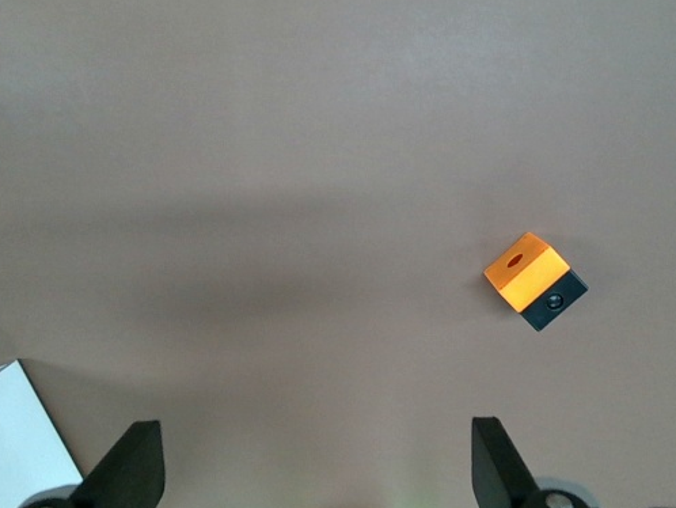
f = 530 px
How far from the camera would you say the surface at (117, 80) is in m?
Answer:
0.581 m
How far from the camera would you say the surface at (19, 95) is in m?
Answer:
0.590 m
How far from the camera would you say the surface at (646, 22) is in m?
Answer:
0.537 m
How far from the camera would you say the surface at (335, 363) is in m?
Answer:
0.660 m
